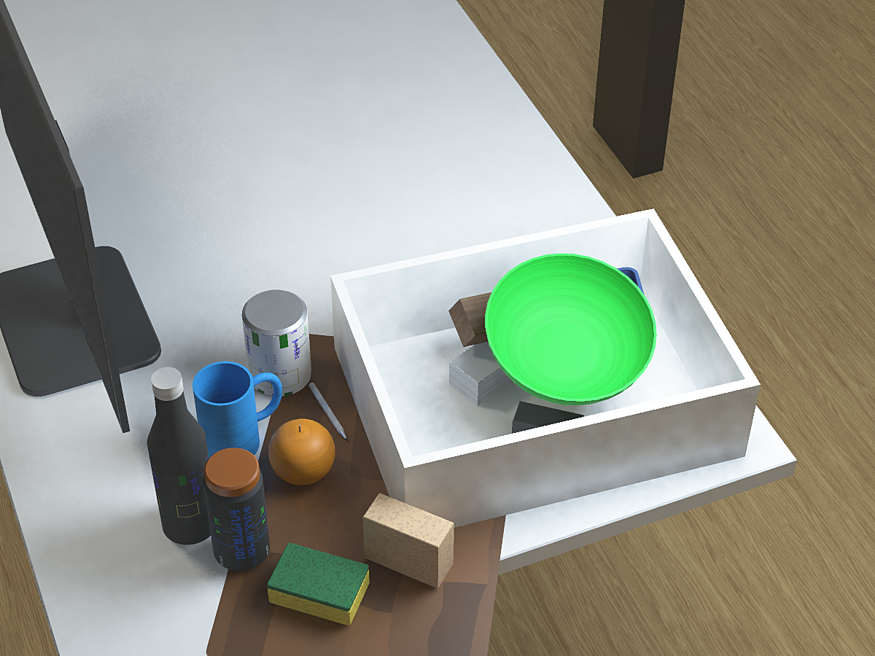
Estimate the distance between the camera and point 728,112. Give it in m. No need to be exact.
Answer: 3.5 metres
Estimate the distance between the camera and the bottle at 178,461. Give it in m. No need to be exact.
Answer: 1.7 metres
Estimate the distance between the camera and point 351,291. Give it in m. No need to be exact.
Answer: 1.9 metres
Estimate the distance between the camera and the box at 408,540. Give it in m. No need to be exact.
Answer: 1.7 metres
Estimate the distance between the camera and the can at 278,340. Give it in m. No need to be exact.
Answer: 1.9 metres
Estimate the distance between the camera and point 540,181. Give it in m. No need to be exact.
Answer: 2.2 metres
